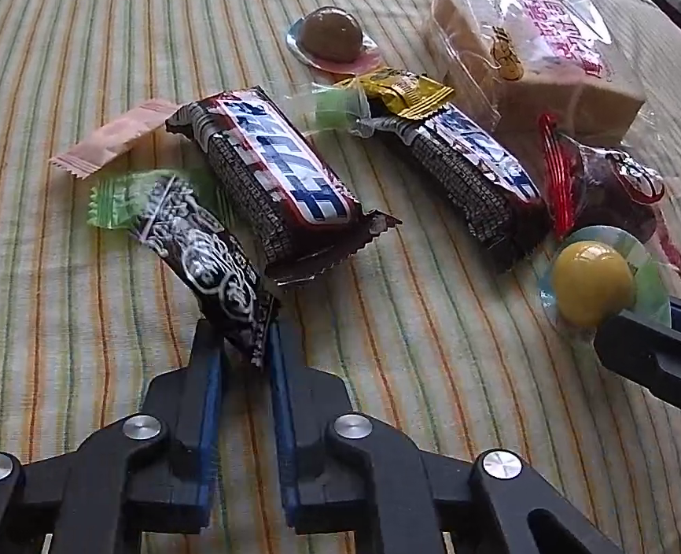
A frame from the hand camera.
<question>Compute the depth of the point at x=428, y=490 in camera coordinates. [m] A rough figure will do. Answer in JSON.</question>
<answer>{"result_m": 0.07}</answer>
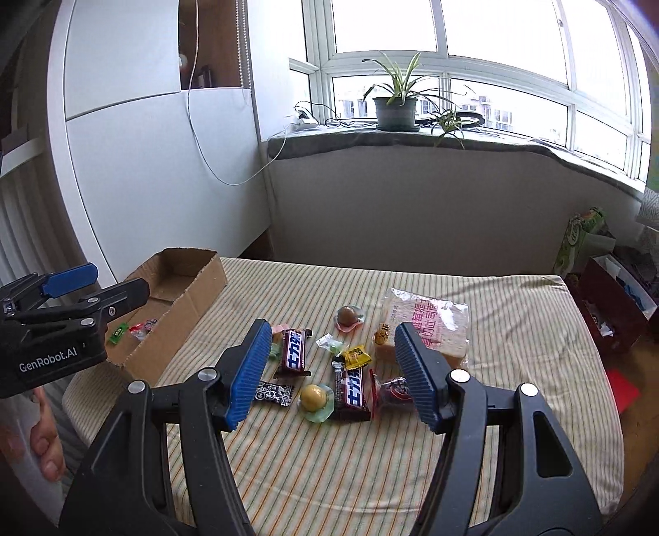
<question>Compute the depth of the point at x=178, y=177 in camera coordinates. [m] A rough figure will do. Answer in JSON.</question>
<answer>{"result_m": 0.49}</answer>
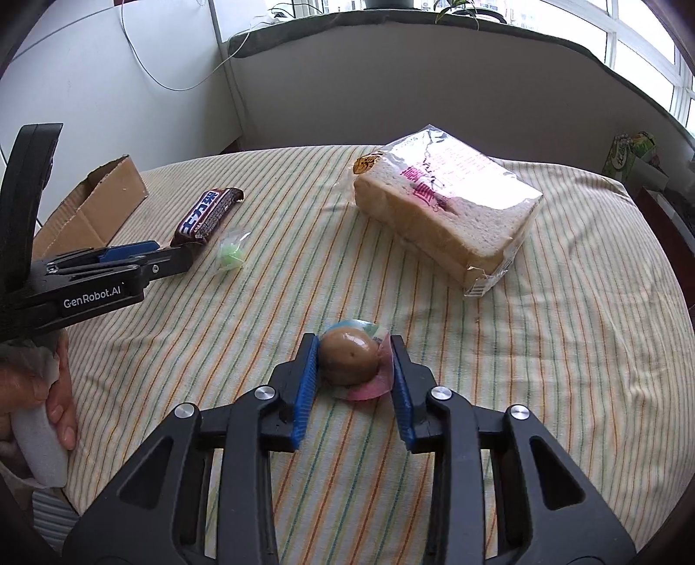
<question>Compute the depth of the point at x=323, y=418 in camera coordinates. [m] A rough figure will do. Answer in JSON.</question>
<answer>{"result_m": 0.10}</answer>
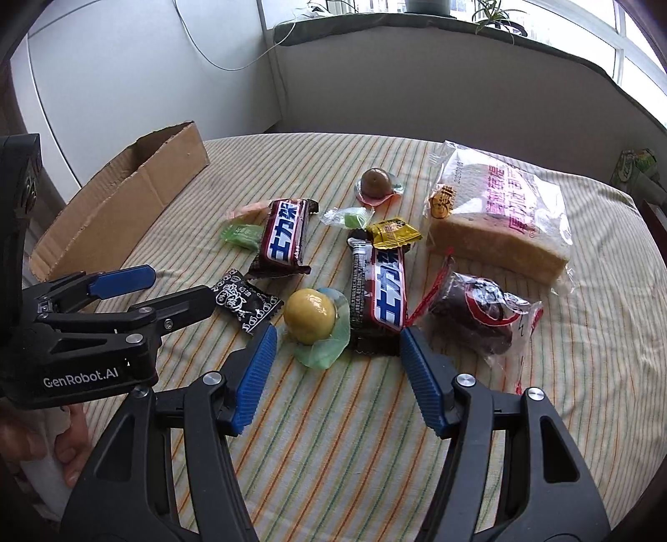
<question>Compute the depth of the point at x=478, y=239 in camera coordinates. [m] A rough figure will do. Answer in JSON.</question>
<answer>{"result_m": 0.14}</answer>
